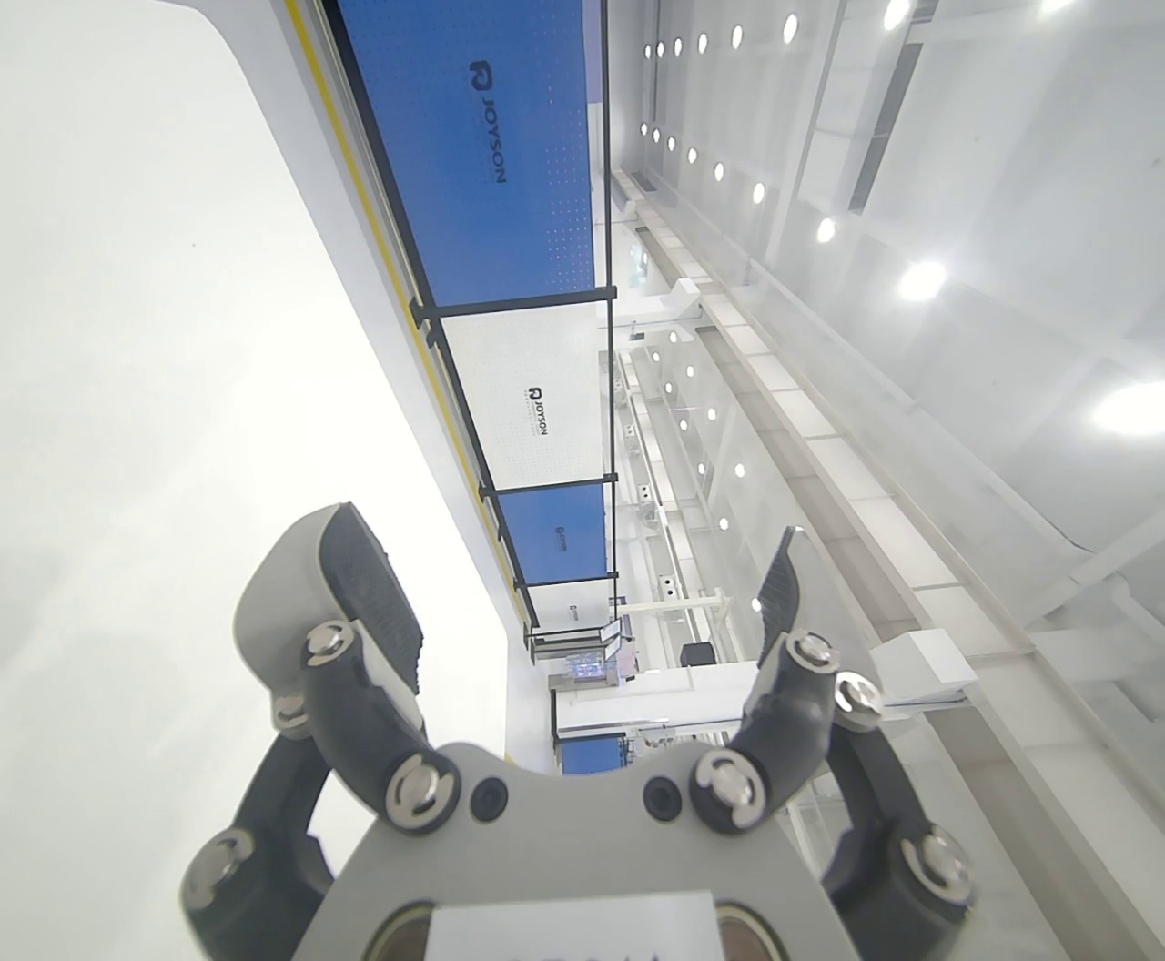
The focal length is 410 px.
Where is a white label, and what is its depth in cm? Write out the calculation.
Location: (649, 925)
Endpoints: (430, 926), (716, 926)
Span in the image = 716 − 430 = 286 px
Physical span ≈ 3.2 cm
Distance from the camera = focal length × physical span / span in the image = 410 × 3.2 / 286 = 4.6 cm
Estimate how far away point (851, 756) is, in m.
0.075
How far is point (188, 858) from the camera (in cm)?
19.8
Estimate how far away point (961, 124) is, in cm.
261.1
